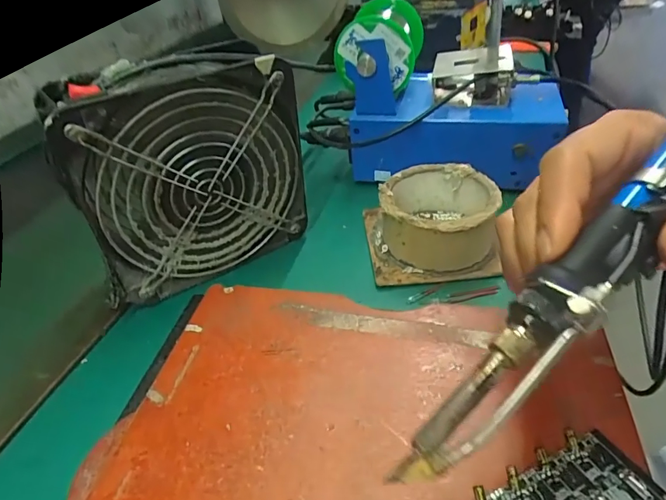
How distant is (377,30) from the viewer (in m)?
0.36

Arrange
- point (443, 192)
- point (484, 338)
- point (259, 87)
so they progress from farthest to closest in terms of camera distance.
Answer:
point (443, 192) > point (259, 87) > point (484, 338)

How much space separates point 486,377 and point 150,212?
22.9 cm

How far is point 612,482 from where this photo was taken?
17.4cm

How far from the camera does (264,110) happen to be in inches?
11.48

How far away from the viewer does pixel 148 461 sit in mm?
202

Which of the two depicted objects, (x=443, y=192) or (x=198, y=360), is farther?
(x=443, y=192)

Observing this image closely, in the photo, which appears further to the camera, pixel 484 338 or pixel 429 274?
pixel 429 274

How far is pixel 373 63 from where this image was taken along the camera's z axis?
0.36m

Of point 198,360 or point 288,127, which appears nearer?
point 198,360

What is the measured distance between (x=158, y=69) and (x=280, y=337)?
6.95 inches

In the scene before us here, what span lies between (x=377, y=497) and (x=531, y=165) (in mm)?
307

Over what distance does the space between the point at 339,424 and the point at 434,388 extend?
0.163 feet

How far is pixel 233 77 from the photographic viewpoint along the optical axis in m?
0.27

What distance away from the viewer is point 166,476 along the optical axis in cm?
19.6

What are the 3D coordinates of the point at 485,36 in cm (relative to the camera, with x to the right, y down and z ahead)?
(22.0, -30.9, 64.4)

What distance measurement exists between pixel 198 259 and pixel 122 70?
0.434 feet

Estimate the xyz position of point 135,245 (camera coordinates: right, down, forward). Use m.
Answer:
(-0.130, -0.003, 0.294)

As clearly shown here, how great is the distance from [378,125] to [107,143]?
222mm

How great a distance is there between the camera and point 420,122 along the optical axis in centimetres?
37.6

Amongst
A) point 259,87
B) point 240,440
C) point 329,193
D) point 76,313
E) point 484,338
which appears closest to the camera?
point 240,440

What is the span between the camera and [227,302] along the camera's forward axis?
0.907ft

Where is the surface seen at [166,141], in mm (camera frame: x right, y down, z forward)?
(-102, -67, 273)
